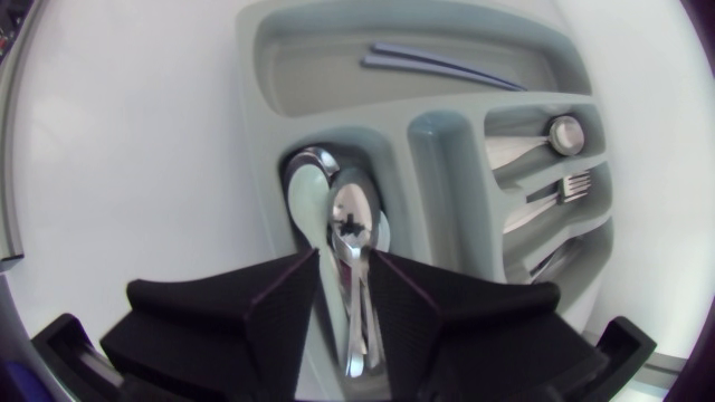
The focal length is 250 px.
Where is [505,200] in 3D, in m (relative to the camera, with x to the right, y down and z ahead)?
(0.095, 0.007, 0.132)

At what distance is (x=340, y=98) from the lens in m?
0.156

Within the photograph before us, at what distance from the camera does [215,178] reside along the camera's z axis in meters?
0.136

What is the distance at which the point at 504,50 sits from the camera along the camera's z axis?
19.8 centimetres

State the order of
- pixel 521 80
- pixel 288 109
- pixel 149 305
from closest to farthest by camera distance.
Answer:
1. pixel 149 305
2. pixel 288 109
3. pixel 521 80

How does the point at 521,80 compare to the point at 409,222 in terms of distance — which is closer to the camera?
the point at 409,222

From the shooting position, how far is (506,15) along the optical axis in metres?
0.144

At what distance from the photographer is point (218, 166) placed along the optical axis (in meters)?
0.137

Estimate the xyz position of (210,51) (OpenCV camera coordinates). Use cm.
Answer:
(-9.2, -9.2, 13.6)

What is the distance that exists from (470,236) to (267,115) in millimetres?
133

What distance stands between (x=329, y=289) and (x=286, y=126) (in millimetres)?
85

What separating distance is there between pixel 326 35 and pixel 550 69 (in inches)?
11.01

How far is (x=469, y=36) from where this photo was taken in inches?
7.15

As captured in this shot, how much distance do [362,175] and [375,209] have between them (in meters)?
0.018

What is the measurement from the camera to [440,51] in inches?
6.96

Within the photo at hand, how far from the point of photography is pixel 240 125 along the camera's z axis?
0.141m

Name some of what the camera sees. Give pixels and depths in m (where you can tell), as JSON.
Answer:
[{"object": "spoon", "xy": [352, 212], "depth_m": 0.122}, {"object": "fork", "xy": [572, 183]}]

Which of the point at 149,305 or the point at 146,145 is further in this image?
the point at 146,145
